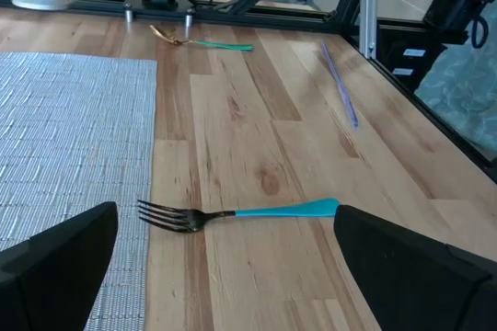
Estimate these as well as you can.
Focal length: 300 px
> What is the depth value of the blue handle?
(A) 62 millimeters
(B) 31 millimeters
(C) 128 millimeters
(D) 261 millimeters
(D)
> In the gripper's camera frame: up or down to point at the fork at pixel (183, 221)?
(A) down
(B) up
(A)
> How much further along its pointing direction must the tool tip go to reach the level of the fork at pixel (183, 221)?
(A) 111 millimeters
(B) 217 millimeters
(C) 57 millimeters
(D) 29 millimeters
(A)
> Tell me the sideways distance I'd have to cover to line up with the fork at pixel (183, 221).
(A) right by 28 millimeters
(B) left by 28 millimeters
(B)
> does the gripper need to shift right to line up with the blue handle
(A) No
(B) Yes
(B)
